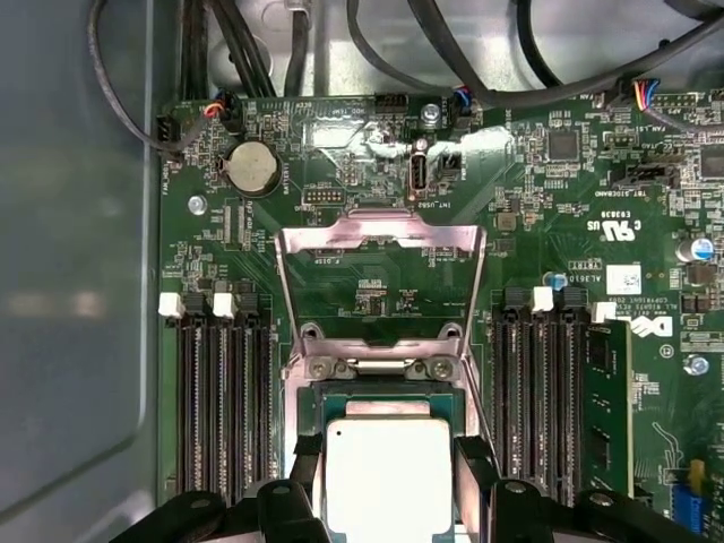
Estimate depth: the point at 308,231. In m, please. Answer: about 0.173 metres
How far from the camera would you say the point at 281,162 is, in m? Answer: about 0.181 metres
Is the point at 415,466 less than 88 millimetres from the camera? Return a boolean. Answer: false
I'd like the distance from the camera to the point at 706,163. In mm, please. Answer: about 171 millimetres
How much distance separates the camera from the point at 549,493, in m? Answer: about 0.169 metres
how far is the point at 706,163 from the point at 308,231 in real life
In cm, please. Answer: about 15.7 centimetres
